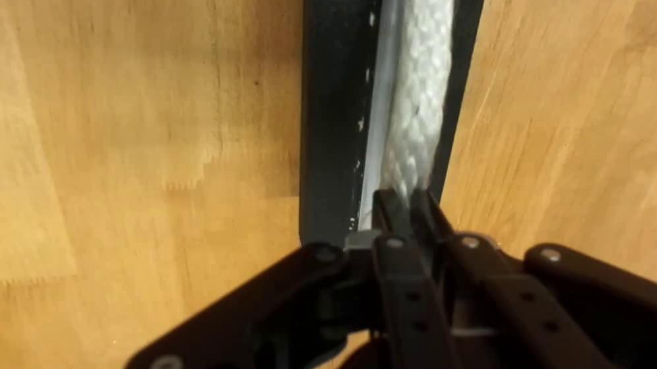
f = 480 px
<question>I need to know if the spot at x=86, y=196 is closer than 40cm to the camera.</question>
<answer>yes</answer>
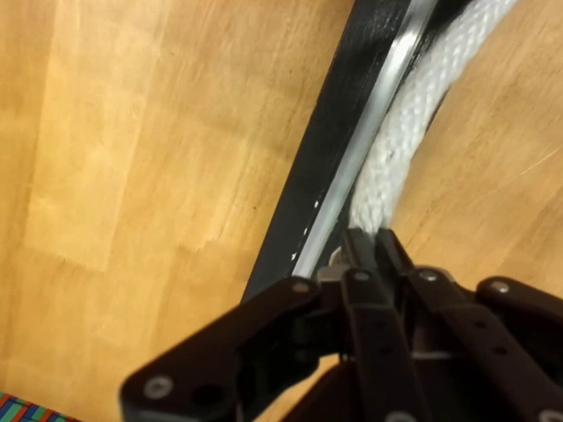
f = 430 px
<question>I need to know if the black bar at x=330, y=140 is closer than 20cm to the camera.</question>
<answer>no</answer>
